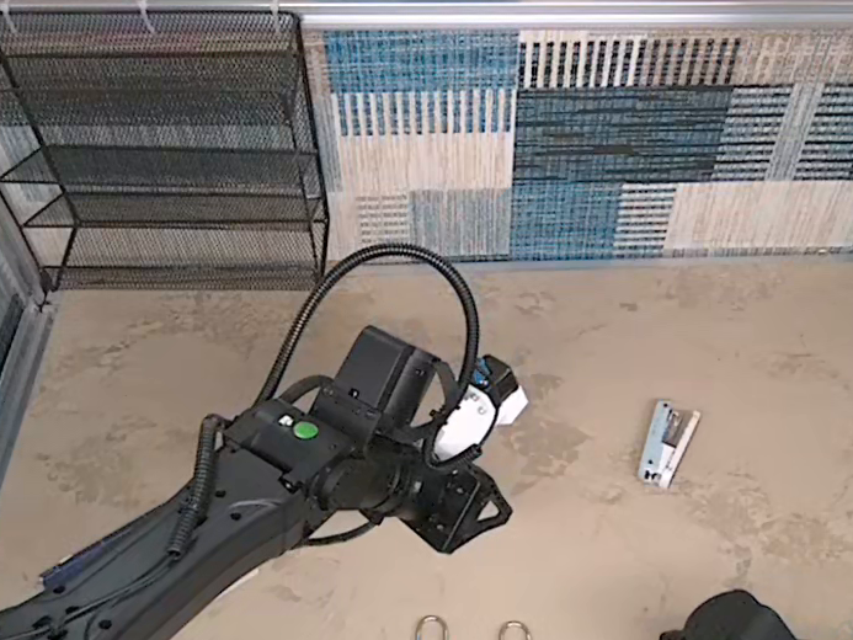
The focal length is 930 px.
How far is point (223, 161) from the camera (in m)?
1.144
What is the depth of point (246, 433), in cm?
58.1
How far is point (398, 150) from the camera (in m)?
1.148
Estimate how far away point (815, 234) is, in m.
1.261
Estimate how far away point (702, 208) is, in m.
1.229
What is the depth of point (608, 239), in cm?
126.7
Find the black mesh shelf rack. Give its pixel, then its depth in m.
(143, 150), 1.132 m
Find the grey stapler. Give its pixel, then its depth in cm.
(672, 428), 104.7 cm
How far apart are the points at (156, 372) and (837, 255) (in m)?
0.918
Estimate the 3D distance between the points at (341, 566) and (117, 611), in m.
0.500
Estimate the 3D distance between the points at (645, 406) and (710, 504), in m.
0.133
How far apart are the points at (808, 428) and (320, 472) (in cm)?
69.3
